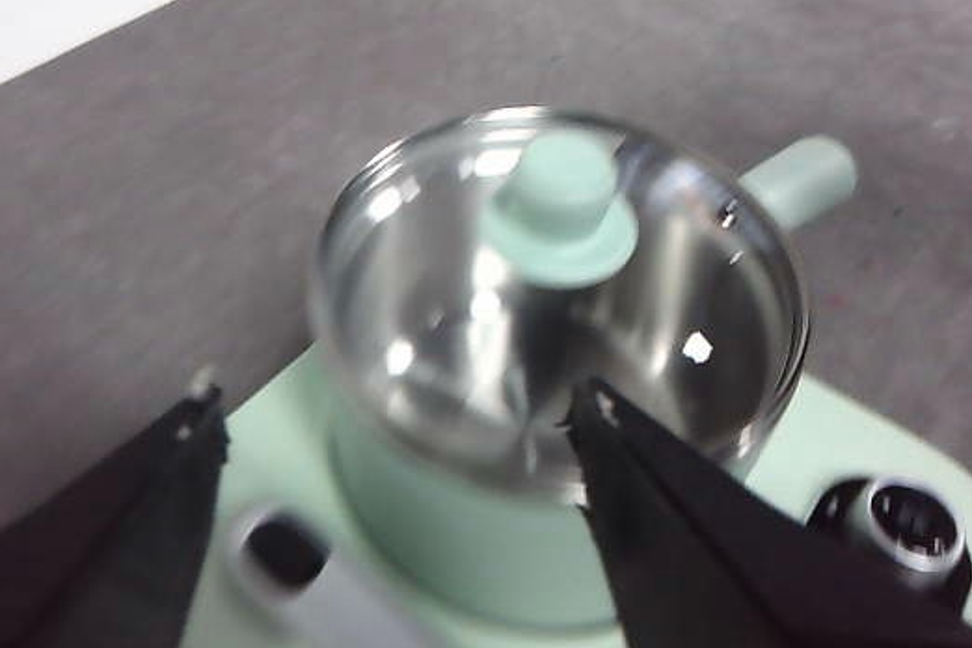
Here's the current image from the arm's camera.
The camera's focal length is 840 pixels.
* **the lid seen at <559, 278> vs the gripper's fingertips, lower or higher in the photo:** Higher.
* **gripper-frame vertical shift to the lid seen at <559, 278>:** Down by 1.5 inches.
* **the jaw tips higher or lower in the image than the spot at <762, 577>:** Higher.
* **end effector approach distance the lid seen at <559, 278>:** 4.9 inches.
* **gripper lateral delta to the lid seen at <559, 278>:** Right by 1.8 inches.
